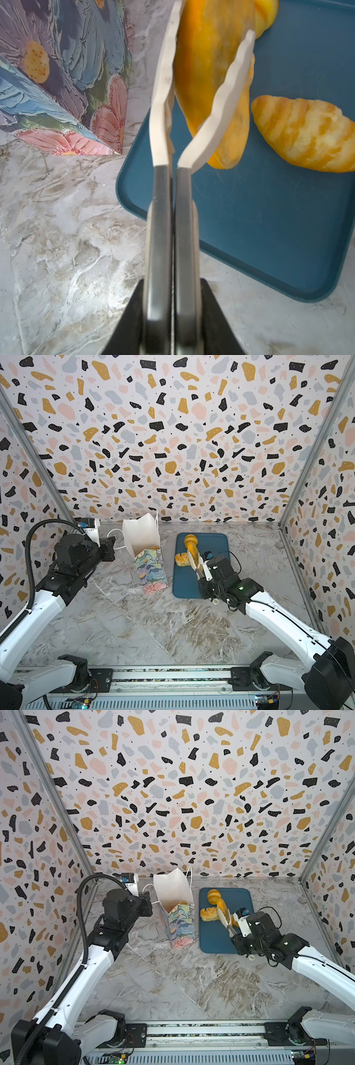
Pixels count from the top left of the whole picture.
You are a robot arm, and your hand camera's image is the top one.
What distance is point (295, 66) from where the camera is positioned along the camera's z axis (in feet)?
0.90

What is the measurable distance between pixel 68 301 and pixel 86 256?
0.174 feet

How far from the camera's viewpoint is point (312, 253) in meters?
0.22

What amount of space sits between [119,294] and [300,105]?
0.956 ft

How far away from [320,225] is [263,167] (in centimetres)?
8.5

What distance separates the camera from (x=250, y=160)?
252 mm

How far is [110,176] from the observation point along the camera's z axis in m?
0.28

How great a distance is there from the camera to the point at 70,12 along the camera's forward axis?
16.8 cm

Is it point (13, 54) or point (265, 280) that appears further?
point (265, 280)

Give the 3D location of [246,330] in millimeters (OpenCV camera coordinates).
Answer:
(74, 154, 218)

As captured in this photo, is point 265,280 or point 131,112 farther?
point 131,112

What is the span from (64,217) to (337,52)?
427 mm

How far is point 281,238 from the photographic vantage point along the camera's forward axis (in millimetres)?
229

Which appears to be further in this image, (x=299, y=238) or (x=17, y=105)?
(x=299, y=238)

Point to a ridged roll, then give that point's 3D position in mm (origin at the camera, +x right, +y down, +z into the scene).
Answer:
(314, 135), at (140, -40, 207)

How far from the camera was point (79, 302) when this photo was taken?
0.24 m

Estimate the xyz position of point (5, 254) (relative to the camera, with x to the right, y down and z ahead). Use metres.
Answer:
(-0.240, 0.101, 0.272)

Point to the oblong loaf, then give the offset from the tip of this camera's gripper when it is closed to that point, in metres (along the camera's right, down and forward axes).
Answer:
[209,61], offset (0.021, -0.110, 0.015)

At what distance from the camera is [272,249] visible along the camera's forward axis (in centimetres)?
22.8
